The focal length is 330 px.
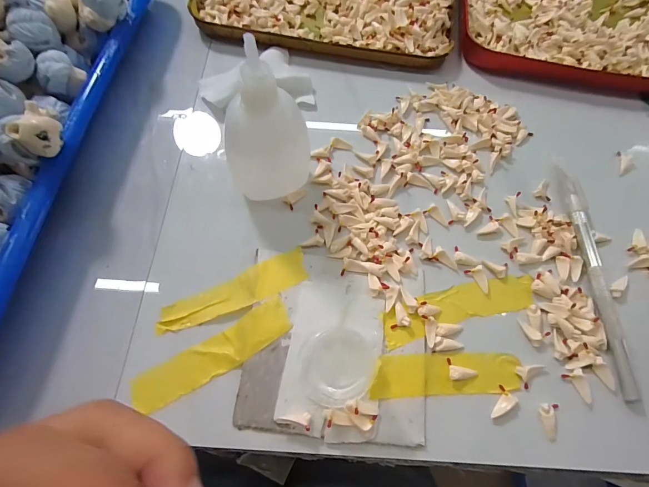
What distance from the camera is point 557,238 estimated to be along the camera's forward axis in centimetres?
20.3

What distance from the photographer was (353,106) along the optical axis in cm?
24.1

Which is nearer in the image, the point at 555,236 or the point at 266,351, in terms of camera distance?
the point at 266,351

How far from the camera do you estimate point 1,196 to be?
16.4 centimetres

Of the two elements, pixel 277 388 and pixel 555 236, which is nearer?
pixel 277 388

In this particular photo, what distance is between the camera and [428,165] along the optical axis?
0.22 metres

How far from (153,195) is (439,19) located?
240mm

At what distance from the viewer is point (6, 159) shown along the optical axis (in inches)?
6.67

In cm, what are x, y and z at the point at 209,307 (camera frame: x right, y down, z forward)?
(-6.2, 3.5, 18.2)

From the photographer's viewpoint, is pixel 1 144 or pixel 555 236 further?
pixel 555 236

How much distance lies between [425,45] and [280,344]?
0.764ft

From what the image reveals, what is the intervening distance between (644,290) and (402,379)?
0.507ft

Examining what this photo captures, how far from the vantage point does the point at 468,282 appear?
193mm

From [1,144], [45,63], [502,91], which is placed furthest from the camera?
[502,91]

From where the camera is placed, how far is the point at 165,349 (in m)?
0.17

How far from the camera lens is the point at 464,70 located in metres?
0.26

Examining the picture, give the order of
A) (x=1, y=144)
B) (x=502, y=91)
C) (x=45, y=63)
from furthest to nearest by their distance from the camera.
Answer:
(x=502, y=91) → (x=45, y=63) → (x=1, y=144)

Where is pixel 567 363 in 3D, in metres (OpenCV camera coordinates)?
(0.129, 0.063, 0.177)

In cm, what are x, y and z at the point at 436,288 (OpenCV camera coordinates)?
(6.4, 2.5, 19.1)

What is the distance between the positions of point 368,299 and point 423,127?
0.13 m

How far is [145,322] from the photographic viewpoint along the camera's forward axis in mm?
178

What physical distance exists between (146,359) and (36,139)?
12.0 cm
